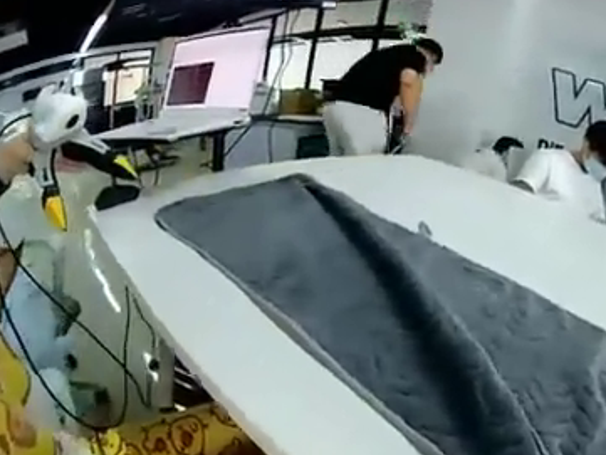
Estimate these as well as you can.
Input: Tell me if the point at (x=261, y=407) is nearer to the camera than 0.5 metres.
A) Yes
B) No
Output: A)
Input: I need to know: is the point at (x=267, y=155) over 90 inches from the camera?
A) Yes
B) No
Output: A)
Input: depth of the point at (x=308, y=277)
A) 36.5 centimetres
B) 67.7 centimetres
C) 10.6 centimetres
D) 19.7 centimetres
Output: A)
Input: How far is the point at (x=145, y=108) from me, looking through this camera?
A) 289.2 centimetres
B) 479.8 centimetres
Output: B)
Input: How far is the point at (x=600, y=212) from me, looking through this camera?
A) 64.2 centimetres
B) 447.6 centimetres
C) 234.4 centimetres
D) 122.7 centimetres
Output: D)
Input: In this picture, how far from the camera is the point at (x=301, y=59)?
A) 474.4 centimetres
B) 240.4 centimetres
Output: A)
